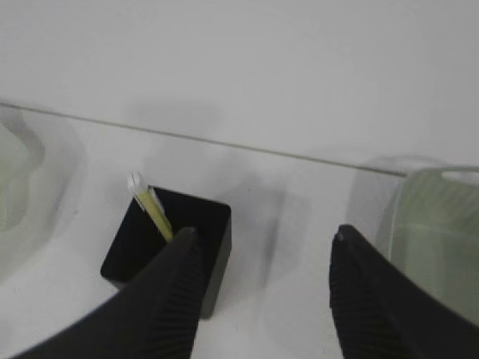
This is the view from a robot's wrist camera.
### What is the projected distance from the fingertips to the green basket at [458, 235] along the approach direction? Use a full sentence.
To be level with the green basket at [458, 235], the gripper must still advance 24.1 centimetres.

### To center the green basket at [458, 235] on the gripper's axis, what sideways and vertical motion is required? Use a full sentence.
The sideways and vertical offset from the gripper's axis to the green basket at [458, 235] is 20.1 centimetres to the right and 17.7 centimetres down.

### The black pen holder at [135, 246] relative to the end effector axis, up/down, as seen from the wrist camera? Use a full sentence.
On the wrist cam picture, the black pen holder at [135, 246] is away from where the fingers aim, vertically, by 12.2 centimetres down.

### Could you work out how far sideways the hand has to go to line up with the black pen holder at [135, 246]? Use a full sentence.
The side offset from the fingertips to the black pen holder at [135, 246] works out to 9.6 centimetres to the left.

